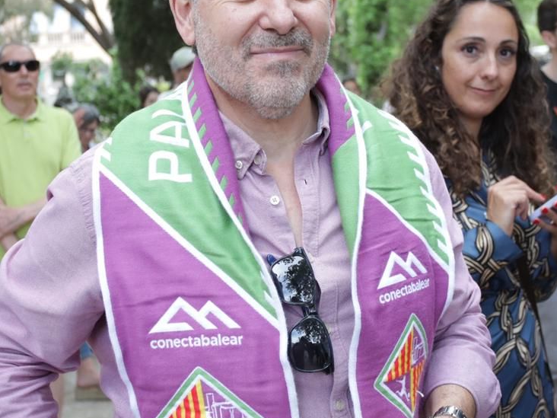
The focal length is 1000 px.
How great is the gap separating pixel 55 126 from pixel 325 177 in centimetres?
377

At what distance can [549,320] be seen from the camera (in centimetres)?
502

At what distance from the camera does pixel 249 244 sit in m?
1.85

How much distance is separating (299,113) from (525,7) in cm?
3779

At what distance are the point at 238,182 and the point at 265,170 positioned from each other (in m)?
0.09

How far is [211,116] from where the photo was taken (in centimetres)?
200

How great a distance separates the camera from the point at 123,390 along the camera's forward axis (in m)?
1.93

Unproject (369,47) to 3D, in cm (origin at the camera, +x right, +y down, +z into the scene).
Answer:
(274, -485, 2986)

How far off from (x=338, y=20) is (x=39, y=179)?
26154mm

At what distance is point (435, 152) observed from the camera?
3155 millimetres

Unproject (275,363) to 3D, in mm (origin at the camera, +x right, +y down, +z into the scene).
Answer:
(-4, 271, 1786)

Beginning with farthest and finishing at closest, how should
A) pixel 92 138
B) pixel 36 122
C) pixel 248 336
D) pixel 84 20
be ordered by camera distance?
pixel 84 20 > pixel 92 138 > pixel 36 122 > pixel 248 336

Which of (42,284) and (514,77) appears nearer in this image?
(42,284)

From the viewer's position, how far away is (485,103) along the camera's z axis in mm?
3263

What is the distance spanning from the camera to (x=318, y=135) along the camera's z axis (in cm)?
212

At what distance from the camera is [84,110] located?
8120 mm

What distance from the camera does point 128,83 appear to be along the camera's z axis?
53.3ft

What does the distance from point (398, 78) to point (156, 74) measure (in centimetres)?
1291

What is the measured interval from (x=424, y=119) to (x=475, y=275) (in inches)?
24.6

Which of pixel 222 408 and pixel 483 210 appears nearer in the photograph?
pixel 222 408

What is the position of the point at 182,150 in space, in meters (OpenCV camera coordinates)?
(-0.19, -0.11, 1.93)

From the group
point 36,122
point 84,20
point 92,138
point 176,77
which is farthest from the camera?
point 84,20

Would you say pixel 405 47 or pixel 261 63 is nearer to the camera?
pixel 261 63
